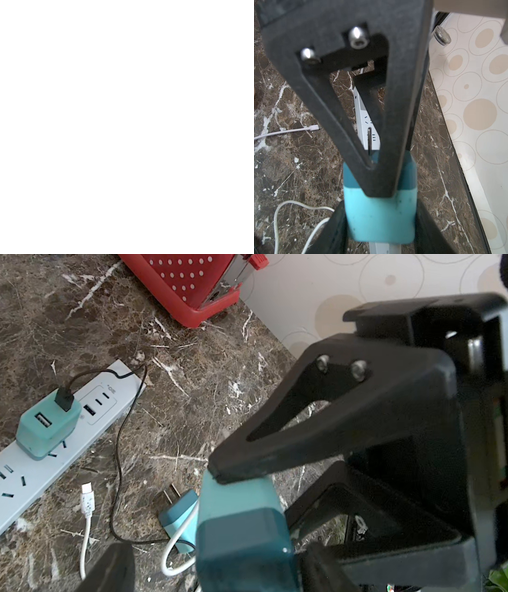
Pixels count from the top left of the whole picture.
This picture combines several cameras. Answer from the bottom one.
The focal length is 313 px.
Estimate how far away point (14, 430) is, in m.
0.29
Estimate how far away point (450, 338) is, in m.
0.11
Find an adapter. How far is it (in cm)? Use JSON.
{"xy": [247, 566], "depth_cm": 8.1}
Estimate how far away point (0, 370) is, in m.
0.31
